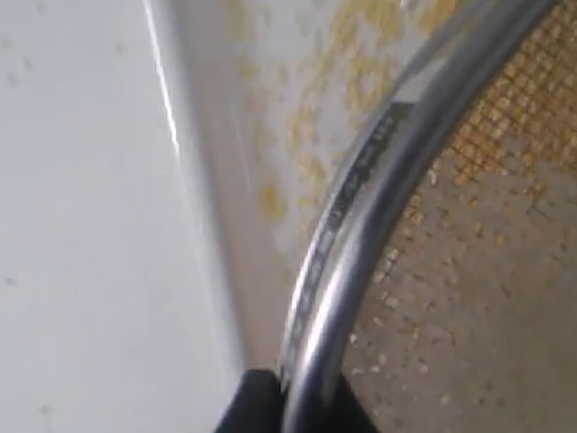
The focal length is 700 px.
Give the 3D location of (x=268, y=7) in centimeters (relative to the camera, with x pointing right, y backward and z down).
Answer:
(-0.5, -18.5, -5.4)

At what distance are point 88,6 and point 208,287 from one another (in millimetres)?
80

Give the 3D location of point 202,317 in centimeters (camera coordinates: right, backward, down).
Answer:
(-2.4, -19.4, 2.8)

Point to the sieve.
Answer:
(357, 210)

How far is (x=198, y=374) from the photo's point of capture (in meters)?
0.20

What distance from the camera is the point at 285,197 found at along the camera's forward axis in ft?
0.62

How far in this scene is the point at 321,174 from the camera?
0.622ft

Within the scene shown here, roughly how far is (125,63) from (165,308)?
0.07 metres

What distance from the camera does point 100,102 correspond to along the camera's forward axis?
18.8 cm

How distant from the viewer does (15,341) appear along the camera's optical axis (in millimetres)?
191

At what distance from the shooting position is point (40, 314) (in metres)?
0.19

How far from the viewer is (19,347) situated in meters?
0.19

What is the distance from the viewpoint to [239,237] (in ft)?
0.62

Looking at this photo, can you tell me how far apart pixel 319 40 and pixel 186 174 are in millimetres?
50
